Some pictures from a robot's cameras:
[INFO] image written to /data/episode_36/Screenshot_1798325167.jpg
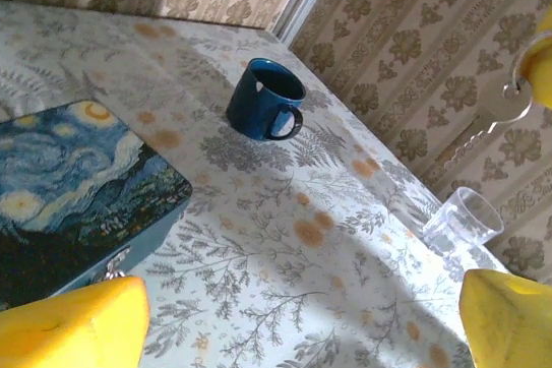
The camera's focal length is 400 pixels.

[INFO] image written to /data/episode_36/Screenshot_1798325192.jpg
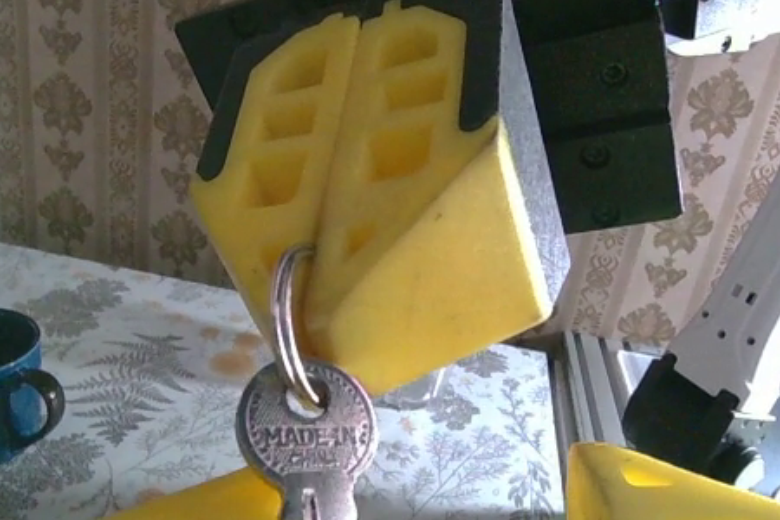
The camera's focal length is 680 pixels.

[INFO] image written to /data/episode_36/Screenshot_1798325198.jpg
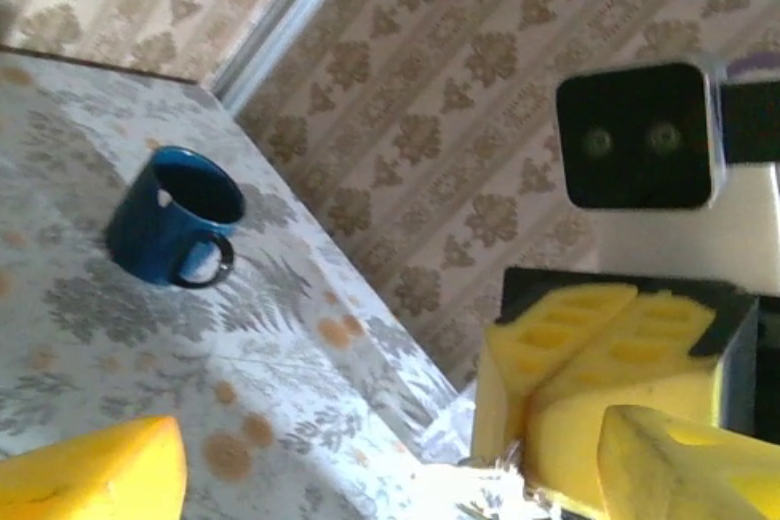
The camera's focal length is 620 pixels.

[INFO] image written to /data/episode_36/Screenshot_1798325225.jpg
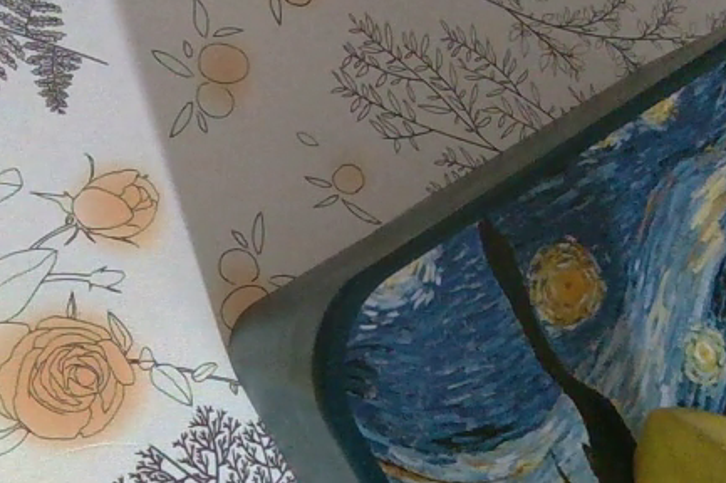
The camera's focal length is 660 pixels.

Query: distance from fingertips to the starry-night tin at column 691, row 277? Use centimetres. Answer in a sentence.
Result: The starry-night tin at column 691, row 277 lies roughly 6.5 centimeters from the fingertips.
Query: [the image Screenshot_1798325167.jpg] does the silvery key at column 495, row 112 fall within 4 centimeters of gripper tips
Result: no
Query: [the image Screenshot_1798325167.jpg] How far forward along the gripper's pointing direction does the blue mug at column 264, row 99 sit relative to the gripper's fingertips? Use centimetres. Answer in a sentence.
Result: Along the gripper's pointing direction, the blue mug at column 264, row 99 lies ahead of the fingertips by 41.8 centimeters.
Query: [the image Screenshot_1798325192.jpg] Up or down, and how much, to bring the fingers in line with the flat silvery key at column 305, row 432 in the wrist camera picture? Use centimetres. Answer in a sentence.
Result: Looking through the wrist camera, the vertical separation between the gripper's forward line and the flat silvery key at column 305, row 432 is 1.5 centimeters up.
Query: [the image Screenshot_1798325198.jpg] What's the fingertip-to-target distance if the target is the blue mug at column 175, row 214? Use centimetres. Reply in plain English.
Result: Distance from the fingertips to the blue mug at column 175, row 214: 40.9 centimeters.
